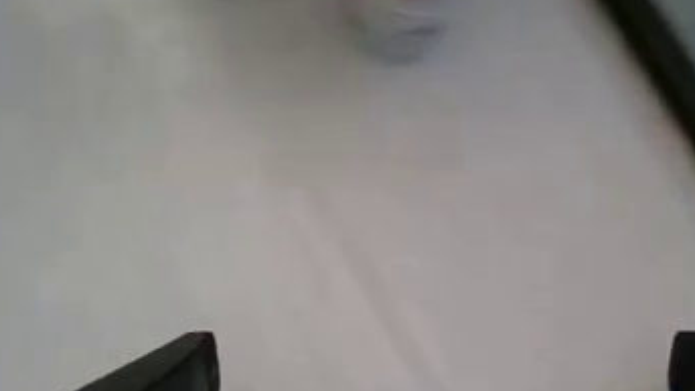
**Question:** what is distance of the surface at x=616, y=122 to the camera
No need to be exact.
**Answer:** ~37 centimeters.

**Question:** how far the surface at x=337, y=197 from the surface at x=412, y=84
No need to be exact.
**Answer:** ~8 centimeters.

**Question:** Quick one: depth of the surface at x=240, y=225? No need to be exact.
**Answer:** ~33 centimeters.

**Question:** Not the pixel distance, the real one: how far is the surface at x=616, y=122 from the surface at x=523, y=288? No need to be exact.
**Answer:** ~12 centimeters.

